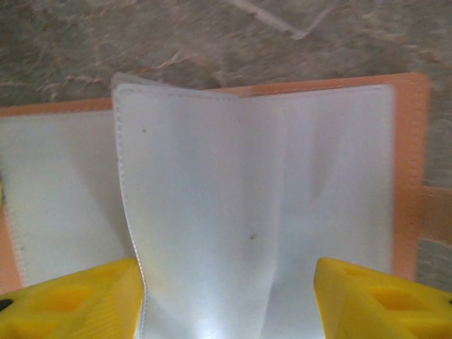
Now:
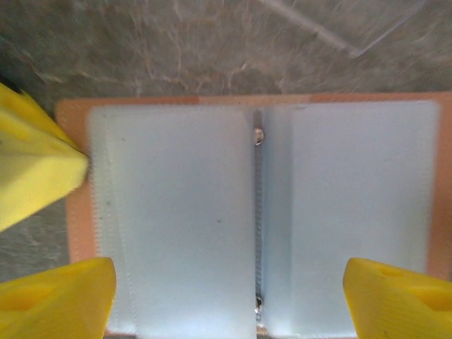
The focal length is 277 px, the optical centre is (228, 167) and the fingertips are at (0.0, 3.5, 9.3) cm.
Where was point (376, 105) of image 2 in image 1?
[328, 93]
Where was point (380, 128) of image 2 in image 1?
[333, 119]
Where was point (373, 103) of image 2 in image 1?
[325, 91]
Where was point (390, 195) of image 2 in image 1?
[351, 190]
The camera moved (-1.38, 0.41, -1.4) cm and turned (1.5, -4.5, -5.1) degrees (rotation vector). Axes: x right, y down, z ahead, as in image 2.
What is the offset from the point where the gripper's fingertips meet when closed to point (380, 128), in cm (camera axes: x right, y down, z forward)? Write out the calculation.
In image 1: (333, 119)
Lens distortion: small
Corrected for the turn = (333, 119) rotated by (-1.5, 4.5, 5.1) degrees = (362, 136)
Disparity in x = 362 - 380 = -18 px
Pixels from centre = 362 - 228 = 134 px
Depth = (focal length * move right - pixels from centre * move ahead) / disparity = (277 * (-1.38) - 134 * (-1.4)) / (-18) = (-382.26 - (-187.6)) / (-18) = -194.66 / (-18) = 10.8 cm
Right of the camera = (x - centre x) * depth / focal length = (380 - 228) * 10.8 / 277 = 5.9 cm
Down from the camera = (y - centre y) * depth / focal length = (128 - 167) * 10.8 / 277 = -1.5 cm
Offset = (right, down, depth) - fingertips = (5.9, -1.5, 10.8) - (0.0, 3.5, 9.3) = (5.9, -5.0, 1.5) cm
Between the fingers? no
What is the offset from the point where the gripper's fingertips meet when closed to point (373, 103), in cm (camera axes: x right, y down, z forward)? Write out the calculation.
In image 1: (325, 91)
Lens distortion: small, but there's too little parallax to triangulate reliably
Depth by eye ~ 9.9 cm
Right of the camera = (x - centre x) * depth / focal length = (373 - 228) * 9.9 / 277 = 5.2 cm
Down from the camera = (y - centre y) * depth / focal length = (103 - 167) * 9.9 / 277 = -2.3 cm
Offset = (right, down, depth) - fingertips = (5.2, -2.3, 9.9) - (0.0, 3.5, 9.3) = (5.2, -5.8, 0.6) cm
Between the fingers? no
